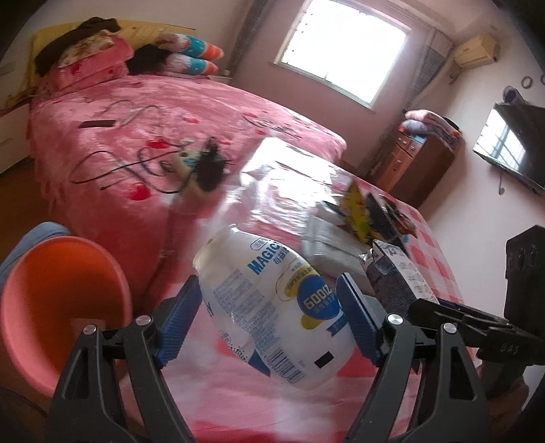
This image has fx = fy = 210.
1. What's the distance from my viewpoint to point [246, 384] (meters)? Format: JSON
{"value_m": 0.118}
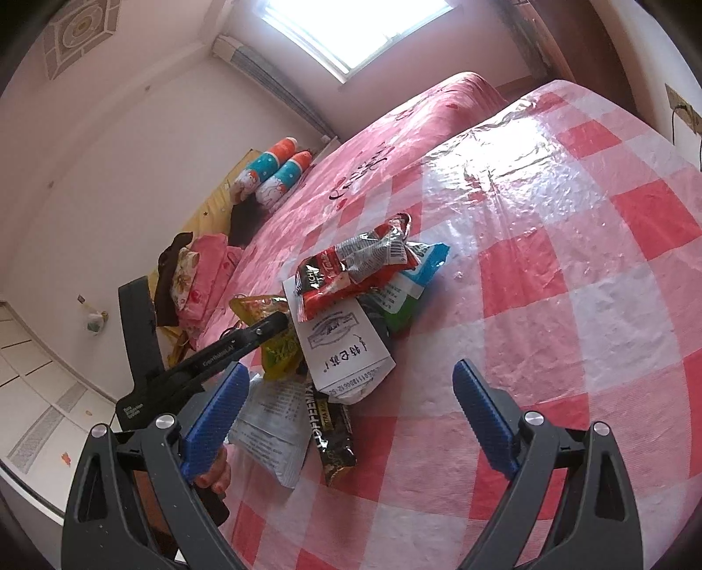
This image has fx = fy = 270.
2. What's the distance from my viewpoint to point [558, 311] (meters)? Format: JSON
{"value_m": 0.114}
